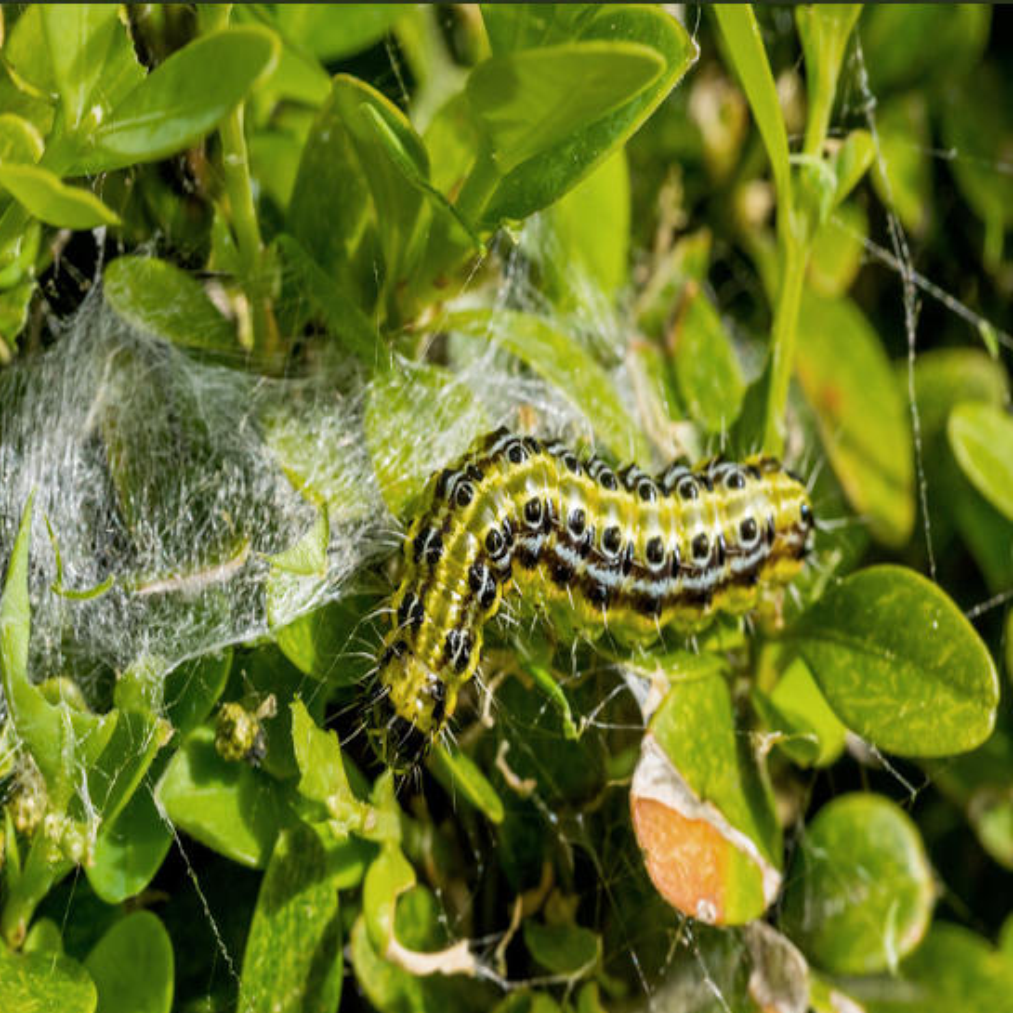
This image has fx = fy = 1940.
Operator: Straight-line distance, the green leaf at column 28, row 703 to the sunlit leaf at column 900, row 664? Answer in a sentence.
Robot: The vector from the green leaf at column 28, row 703 to the sunlit leaf at column 900, row 664 has a length of 54 millimetres.
Operator: So how long's the green leaf at column 28, row 703? Answer in a sentence.
Robot: From one end to the other, the green leaf at column 28, row 703 is roughly 16 millimetres.
Operator: How far does the sunlit leaf at column 900, row 664 lie from the point of view of this shot? Answer in a sentence.
Robot: The distance between the lens and the sunlit leaf at column 900, row 664 is 121 millimetres.
